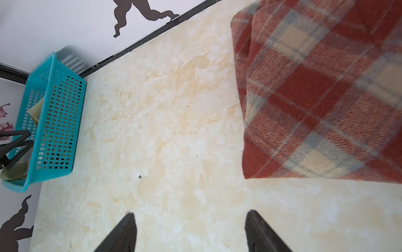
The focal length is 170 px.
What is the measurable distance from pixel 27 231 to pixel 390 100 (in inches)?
39.20

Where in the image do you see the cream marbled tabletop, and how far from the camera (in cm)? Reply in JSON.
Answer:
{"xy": [177, 109], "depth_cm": 32.1}

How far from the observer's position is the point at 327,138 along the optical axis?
161mm

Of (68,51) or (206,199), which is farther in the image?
(68,51)

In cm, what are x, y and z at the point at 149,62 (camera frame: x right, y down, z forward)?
(-12.2, -13.8, 39.6)

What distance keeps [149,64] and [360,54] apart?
359 millimetres

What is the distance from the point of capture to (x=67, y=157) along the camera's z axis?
0.47 meters

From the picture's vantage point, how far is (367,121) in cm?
15.3

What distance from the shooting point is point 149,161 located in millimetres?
331

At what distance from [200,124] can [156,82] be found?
151 millimetres

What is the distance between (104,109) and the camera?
46.3 centimetres

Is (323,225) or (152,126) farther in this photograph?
(152,126)

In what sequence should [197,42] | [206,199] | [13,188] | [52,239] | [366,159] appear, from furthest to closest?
[52,239] > [13,188] > [197,42] > [206,199] > [366,159]

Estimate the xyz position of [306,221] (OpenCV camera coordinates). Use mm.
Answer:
(112, 95, 189)

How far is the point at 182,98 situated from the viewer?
32.0 cm

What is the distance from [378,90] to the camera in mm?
154

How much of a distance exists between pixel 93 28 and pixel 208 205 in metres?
0.48

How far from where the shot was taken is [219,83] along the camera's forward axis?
28.4 centimetres
